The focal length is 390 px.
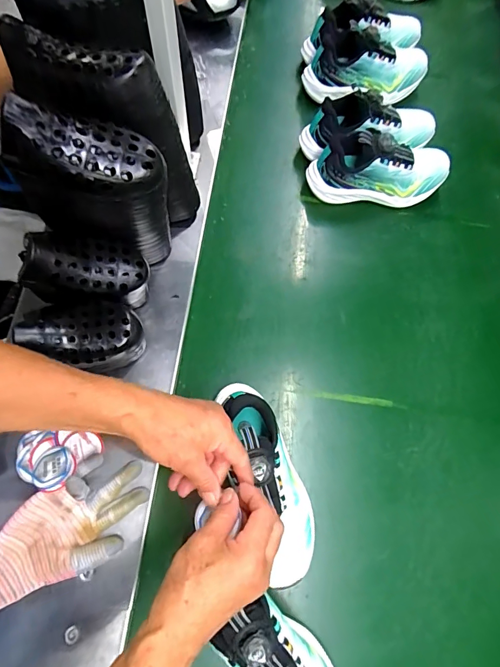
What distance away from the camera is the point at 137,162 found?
37.4 cm

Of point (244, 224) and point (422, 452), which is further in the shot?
point (244, 224)

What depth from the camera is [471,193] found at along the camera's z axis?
0.690m

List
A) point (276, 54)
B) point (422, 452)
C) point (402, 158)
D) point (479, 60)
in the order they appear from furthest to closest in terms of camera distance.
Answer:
point (479, 60) > point (276, 54) > point (402, 158) > point (422, 452)

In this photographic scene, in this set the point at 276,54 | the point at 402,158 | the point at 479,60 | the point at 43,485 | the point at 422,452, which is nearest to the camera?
the point at 43,485

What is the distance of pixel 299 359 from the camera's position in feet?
1.907

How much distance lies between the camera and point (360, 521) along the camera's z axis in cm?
51.3

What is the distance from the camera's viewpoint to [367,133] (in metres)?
0.596

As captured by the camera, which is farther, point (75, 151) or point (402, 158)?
point (402, 158)

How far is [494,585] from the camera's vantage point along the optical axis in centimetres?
49.3

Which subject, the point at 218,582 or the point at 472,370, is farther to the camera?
the point at 472,370

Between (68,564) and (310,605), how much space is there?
289 mm

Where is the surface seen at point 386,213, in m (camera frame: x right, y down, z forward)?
(0.232, -0.203, 0.668)

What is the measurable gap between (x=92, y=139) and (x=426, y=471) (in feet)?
1.835

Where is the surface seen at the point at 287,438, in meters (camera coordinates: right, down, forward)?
(0.051, 0.145, 0.544)

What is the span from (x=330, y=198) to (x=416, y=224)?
151 millimetres

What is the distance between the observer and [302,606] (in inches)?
18.97

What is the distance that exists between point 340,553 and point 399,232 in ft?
1.617

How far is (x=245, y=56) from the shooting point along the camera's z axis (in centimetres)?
76.6

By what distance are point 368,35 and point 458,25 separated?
1.224 feet

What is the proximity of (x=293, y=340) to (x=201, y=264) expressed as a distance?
18.6 centimetres

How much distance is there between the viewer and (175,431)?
1.181ft

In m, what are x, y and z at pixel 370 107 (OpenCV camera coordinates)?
(0.189, -0.353, 0.616)
